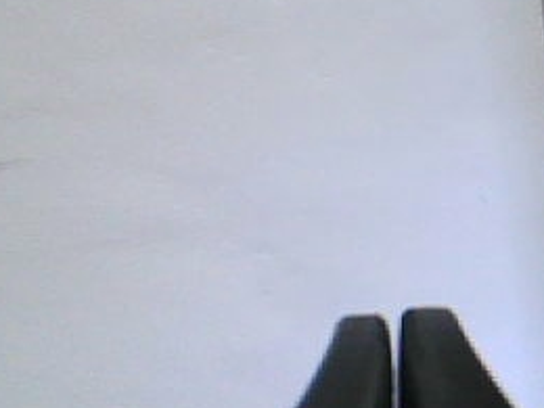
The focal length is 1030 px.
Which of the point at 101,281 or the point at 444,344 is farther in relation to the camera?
the point at 101,281

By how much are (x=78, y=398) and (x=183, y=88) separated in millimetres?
343

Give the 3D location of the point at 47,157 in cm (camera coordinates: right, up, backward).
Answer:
(-18.0, 3.8, -86.8)

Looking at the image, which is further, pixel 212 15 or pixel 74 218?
pixel 74 218

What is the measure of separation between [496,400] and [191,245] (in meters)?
0.817

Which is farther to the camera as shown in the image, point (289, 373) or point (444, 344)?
point (289, 373)

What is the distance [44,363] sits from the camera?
3.236 ft

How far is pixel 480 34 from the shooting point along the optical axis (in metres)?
0.782

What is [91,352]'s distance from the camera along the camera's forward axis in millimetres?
977

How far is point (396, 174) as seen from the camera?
33.78 inches

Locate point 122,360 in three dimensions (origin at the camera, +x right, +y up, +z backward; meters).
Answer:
(-0.134, -0.141, -0.982)

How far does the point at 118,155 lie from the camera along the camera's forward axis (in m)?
0.863

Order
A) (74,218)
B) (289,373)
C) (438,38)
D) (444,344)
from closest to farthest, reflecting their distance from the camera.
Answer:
(444,344) → (438,38) → (74,218) → (289,373)

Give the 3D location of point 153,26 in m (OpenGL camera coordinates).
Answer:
(-0.089, 0.135, -0.797)

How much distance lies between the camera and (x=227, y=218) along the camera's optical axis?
2.925ft

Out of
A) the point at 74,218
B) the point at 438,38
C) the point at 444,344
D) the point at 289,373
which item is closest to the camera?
the point at 444,344

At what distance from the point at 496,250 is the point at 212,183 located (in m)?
0.252

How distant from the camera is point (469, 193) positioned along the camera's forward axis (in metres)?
0.863

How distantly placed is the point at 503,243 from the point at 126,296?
0.333 meters

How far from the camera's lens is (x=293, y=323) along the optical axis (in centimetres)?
94.9

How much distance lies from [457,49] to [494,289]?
240 mm

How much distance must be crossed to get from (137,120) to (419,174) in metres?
0.234

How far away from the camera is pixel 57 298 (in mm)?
945
